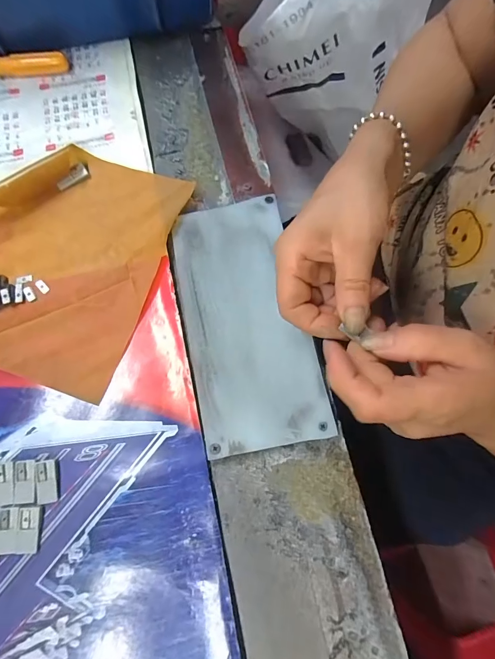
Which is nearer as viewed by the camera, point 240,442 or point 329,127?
point 240,442

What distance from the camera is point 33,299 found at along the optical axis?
10.87 inches

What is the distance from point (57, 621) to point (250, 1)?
177.7 centimetres

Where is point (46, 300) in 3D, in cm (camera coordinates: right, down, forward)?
(-16.0, -2.3, 27.6)

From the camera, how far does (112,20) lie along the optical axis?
13.04 inches

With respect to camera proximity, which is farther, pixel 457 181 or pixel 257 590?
pixel 457 181

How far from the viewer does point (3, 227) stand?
0.29 meters

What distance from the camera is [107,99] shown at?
1.082ft

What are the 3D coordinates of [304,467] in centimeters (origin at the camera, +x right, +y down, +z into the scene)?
(4.1, 9.9, 25.0)

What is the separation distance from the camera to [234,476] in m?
0.25

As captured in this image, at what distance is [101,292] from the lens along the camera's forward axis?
10.78 inches

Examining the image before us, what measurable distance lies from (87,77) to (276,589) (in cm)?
46.6

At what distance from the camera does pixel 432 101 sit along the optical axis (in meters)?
0.28

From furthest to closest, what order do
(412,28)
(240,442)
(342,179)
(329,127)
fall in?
(329,127) > (412,28) > (240,442) > (342,179)

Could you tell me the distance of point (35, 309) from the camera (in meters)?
0.27

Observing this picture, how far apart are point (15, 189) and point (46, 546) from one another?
0.27m

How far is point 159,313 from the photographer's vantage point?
0.27 metres

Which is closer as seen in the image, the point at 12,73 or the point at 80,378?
the point at 80,378

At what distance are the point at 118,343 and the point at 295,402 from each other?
0.14 m

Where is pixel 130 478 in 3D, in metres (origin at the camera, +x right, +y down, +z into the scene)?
(-0.083, 0.106, 0.246)

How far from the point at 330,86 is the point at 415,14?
0.683ft

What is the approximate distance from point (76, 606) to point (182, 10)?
0.51m

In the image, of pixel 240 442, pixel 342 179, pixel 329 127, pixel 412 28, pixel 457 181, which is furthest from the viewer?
pixel 329 127
